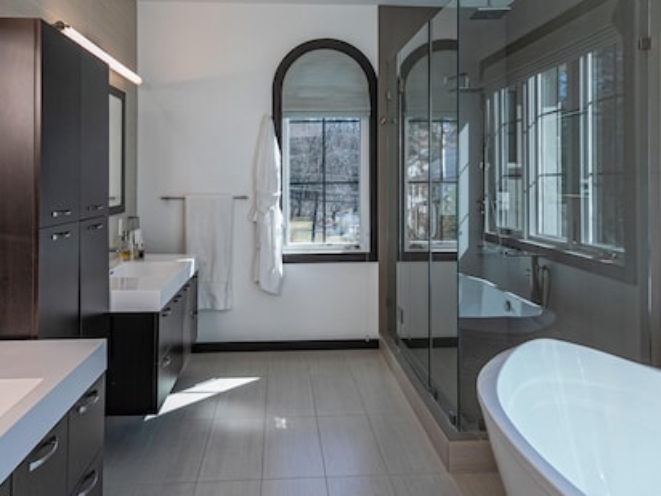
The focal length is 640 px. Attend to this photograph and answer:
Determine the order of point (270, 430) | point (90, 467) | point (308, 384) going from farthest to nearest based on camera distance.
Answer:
point (308, 384) > point (270, 430) > point (90, 467)

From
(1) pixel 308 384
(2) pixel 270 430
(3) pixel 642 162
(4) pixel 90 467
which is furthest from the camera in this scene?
(1) pixel 308 384

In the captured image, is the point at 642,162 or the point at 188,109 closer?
the point at 642,162

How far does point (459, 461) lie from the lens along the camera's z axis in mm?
2955

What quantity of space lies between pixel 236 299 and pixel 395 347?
4.31ft

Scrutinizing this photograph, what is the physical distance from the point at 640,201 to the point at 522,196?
0.57 m

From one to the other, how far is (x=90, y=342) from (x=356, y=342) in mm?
3192

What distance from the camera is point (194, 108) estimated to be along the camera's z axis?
16.5 feet

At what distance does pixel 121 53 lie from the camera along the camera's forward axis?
4.56m

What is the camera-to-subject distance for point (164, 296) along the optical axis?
3.35 metres

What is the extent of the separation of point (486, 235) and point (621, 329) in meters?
0.81

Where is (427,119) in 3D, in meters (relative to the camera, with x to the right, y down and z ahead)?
(0.58, -0.76, 3.77)

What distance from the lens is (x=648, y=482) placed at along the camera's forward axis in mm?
2255

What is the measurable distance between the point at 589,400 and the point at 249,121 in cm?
343

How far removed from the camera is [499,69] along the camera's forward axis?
3.30 m

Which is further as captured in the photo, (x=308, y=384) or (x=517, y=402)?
(x=308, y=384)

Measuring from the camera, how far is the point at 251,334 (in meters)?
5.20

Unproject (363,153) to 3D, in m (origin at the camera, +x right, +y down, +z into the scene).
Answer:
(0.27, -0.76, 5.16)

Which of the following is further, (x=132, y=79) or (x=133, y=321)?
(x=132, y=79)

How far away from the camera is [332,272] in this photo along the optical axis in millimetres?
5197

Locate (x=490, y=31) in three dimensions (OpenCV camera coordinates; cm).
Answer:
(84, -114, 329)

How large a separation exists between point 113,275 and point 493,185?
2.29 meters

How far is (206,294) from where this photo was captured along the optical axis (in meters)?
5.05
